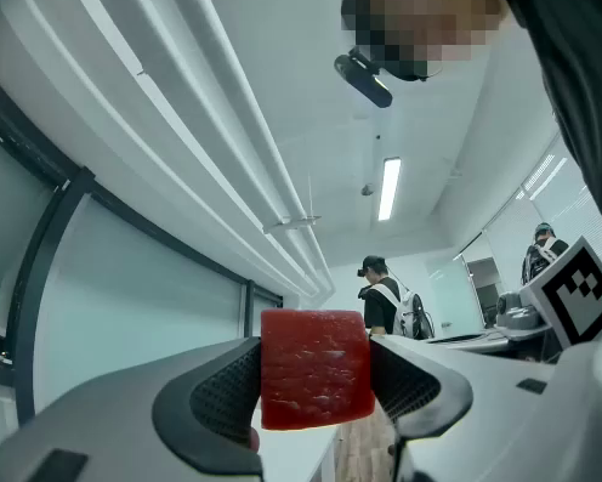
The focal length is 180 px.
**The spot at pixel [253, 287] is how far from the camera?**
188.9 cm

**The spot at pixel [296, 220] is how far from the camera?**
136.5 cm

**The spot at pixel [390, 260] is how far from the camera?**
339.1 cm

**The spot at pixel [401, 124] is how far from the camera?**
191.2 cm

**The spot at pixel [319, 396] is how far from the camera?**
9.0 cm

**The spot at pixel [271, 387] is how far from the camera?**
9.2 cm

